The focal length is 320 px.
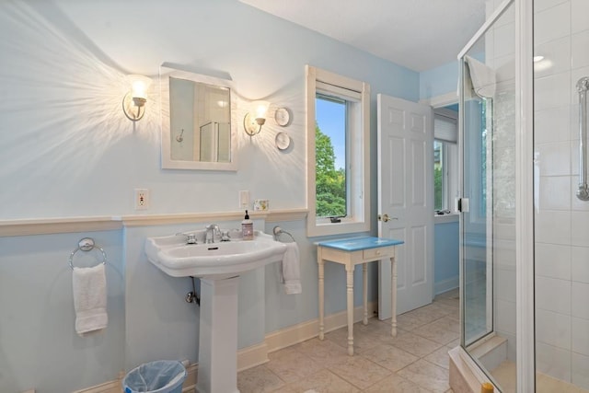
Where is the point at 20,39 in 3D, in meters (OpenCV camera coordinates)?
(-1.34, -0.77, 1.56)

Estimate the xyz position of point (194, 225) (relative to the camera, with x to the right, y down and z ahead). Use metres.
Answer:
(-0.63, 0.18, 2.00)

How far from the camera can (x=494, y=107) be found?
2.01 metres

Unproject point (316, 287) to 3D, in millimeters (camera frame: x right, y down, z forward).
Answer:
(184, 775, 2713)

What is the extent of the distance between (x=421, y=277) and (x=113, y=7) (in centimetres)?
340

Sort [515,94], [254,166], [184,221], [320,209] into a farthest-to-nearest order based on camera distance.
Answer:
[320,209]
[254,166]
[184,221]
[515,94]

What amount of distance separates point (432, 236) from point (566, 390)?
180 centimetres

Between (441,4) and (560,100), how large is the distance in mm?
1073

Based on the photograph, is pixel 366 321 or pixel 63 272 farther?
pixel 366 321

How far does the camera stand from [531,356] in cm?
149

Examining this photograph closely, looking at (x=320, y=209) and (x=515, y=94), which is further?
(x=320, y=209)

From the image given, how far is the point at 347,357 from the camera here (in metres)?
2.31

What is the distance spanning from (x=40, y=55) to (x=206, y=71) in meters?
0.88

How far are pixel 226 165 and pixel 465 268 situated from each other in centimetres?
181

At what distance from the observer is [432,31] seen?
271 cm

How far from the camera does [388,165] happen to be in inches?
121

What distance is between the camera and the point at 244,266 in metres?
1.54

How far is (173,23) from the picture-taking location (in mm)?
1979

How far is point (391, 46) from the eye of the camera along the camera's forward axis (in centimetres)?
299

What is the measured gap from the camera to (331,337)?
2658 millimetres

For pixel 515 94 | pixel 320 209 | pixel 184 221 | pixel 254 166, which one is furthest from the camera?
pixel 320 209

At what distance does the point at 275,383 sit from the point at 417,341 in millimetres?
1232

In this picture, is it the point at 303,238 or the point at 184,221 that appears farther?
the point at 303,238
